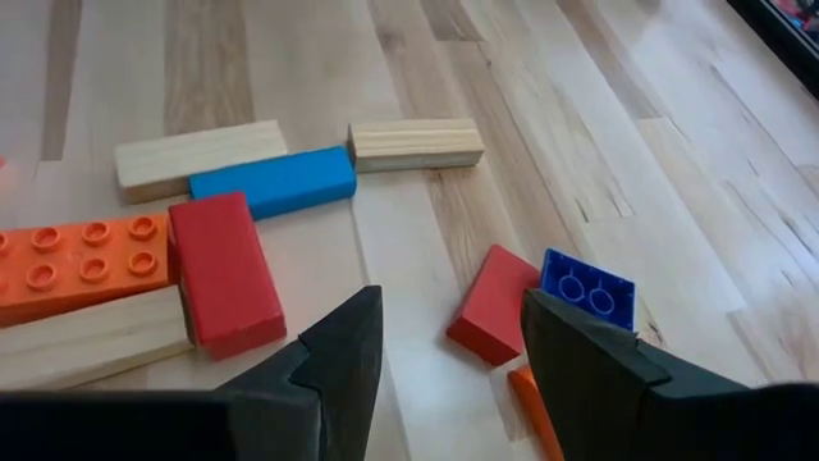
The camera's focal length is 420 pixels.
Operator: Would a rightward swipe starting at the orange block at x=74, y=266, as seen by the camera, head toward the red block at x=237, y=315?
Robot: Yes
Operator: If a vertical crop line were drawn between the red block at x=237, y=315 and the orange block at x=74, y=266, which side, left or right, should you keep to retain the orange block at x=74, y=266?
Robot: Left
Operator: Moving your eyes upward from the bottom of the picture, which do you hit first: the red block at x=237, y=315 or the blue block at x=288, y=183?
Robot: The red block
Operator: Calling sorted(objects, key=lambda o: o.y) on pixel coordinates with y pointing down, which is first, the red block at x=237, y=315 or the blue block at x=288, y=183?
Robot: The blue block
